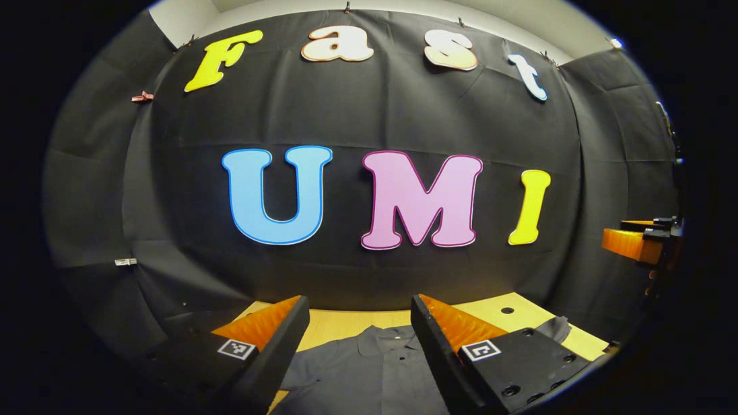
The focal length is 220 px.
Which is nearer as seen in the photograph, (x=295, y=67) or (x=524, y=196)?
(x=295, y=67)

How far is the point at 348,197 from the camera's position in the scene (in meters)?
0.58

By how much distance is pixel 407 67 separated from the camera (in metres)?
0.53

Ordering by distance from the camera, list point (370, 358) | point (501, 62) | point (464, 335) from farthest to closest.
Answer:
1. point (501, 62)
2. point (370, 358)
3. point (464, 335)

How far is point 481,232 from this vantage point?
61.2 centimetres

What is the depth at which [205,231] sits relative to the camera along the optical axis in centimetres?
56.6

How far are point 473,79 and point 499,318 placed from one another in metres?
0.94

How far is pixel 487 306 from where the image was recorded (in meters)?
0.66

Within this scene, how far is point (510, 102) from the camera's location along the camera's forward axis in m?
0.55

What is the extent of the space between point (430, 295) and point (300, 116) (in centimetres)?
77.1

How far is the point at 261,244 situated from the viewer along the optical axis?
58.9 centimetres

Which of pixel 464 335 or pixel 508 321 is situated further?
pixel 508 321

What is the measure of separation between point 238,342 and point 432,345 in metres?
0.09

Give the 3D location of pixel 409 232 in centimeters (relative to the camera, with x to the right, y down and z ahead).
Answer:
(11.3, 7.9, 59.9)

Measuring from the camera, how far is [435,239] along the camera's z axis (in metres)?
0.60

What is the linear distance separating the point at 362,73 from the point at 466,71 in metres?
0.36

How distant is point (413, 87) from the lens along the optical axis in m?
0.54

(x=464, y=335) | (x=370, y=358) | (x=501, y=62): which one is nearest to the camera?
(x=464, y=335)

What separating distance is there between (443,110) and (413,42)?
12.51 inches

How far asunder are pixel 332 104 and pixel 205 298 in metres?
0.91

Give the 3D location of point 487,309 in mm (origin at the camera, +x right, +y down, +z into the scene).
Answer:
(451, 439, 640)

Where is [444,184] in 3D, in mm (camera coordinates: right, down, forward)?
(214, -73, 578)
